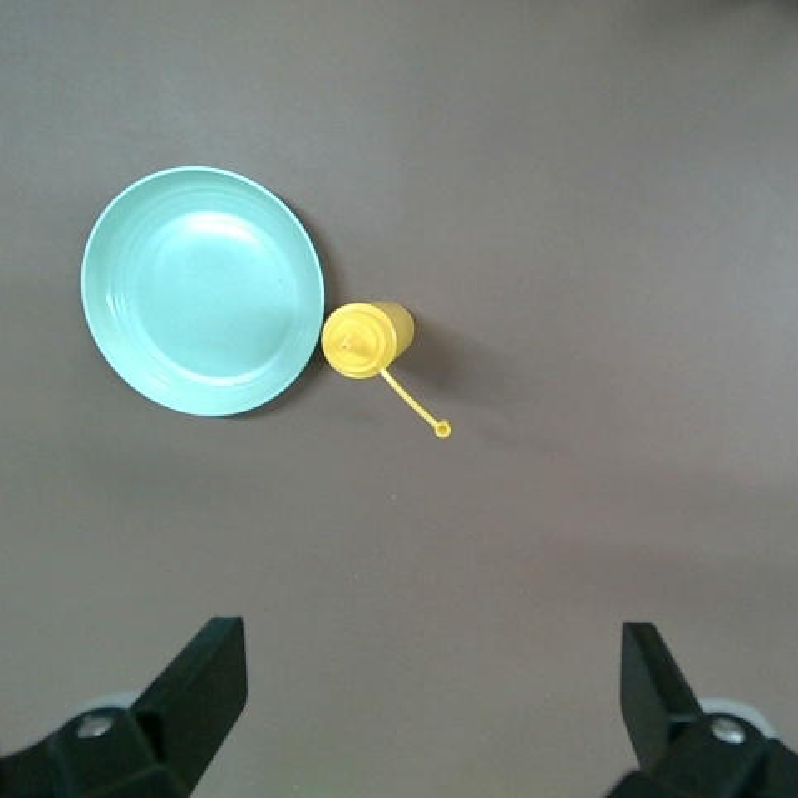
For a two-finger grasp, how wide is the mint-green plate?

198 mm

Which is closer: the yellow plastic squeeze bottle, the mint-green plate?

the yellow plastic squeeze bottle

